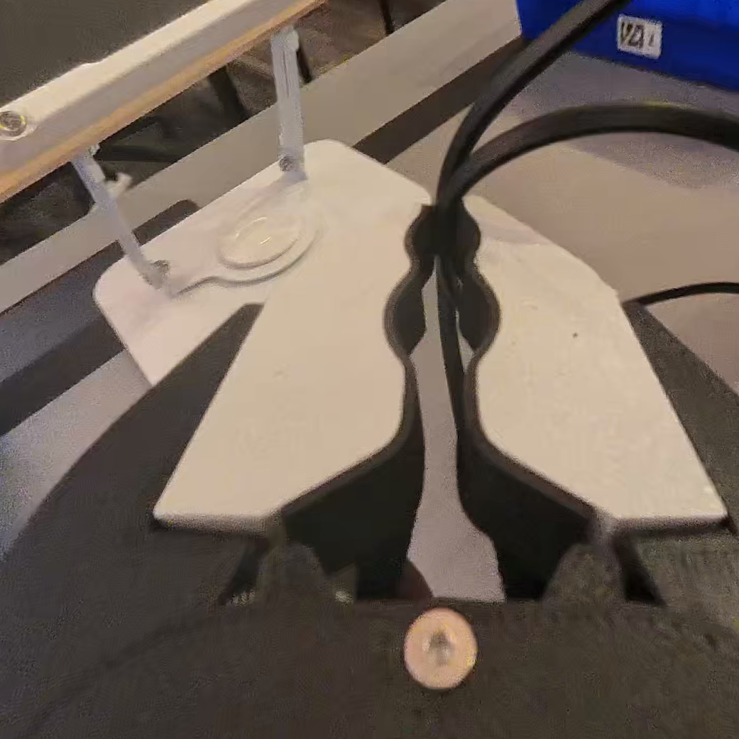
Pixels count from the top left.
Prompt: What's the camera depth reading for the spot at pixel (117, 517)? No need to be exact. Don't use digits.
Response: three inches

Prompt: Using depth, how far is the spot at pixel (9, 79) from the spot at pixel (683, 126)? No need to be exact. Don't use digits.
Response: eleven inches

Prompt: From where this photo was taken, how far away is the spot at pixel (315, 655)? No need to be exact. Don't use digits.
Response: two inches

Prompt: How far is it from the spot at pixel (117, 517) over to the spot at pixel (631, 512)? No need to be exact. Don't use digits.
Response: two inches

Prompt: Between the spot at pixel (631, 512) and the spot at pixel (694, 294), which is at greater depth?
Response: the spot at pixel (694, 294)

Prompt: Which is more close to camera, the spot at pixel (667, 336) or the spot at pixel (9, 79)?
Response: the spot at pixel (667, 336)

